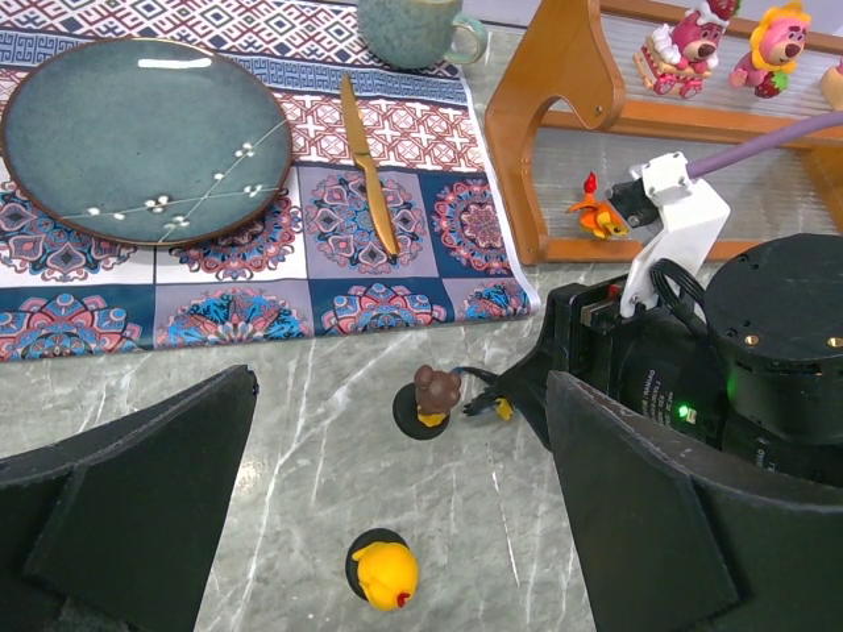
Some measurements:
Looking down the gripper's axis, the fingertips are behind the golden knife at (356,132) by 37.7cm.
Counting only the direction the gripper points, the blue-green plate at (145,141) is ahead of the jaw tips by 30.1cm.
The off-center distance of the golden knife at (356,132) from the gripper centerline is 6.1cm to the left.
For alignment with the blue-green plate at (145,141), the direction of travel is left.
